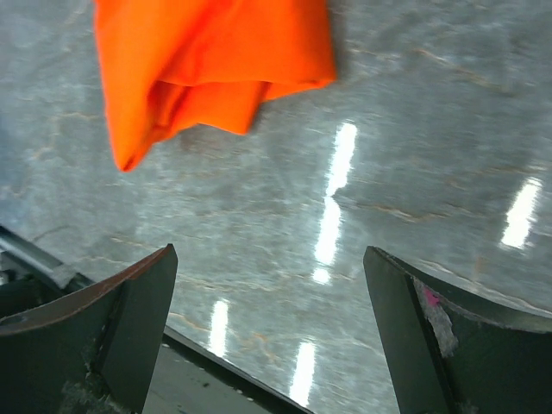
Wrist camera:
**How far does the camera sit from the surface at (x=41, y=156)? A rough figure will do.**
15 in or so.

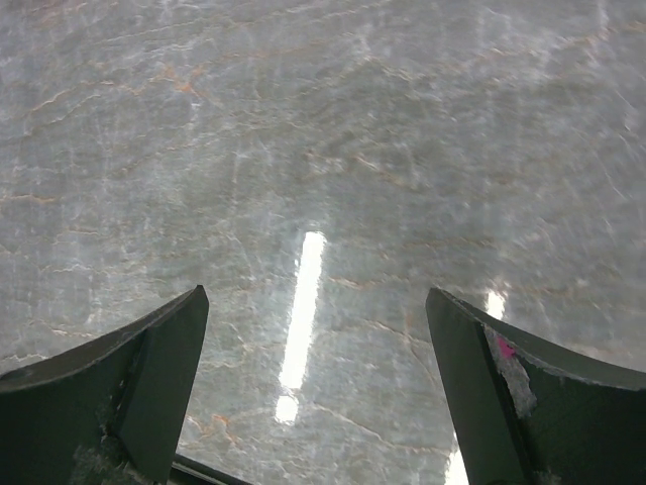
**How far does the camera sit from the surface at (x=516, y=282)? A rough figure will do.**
10 in or so.

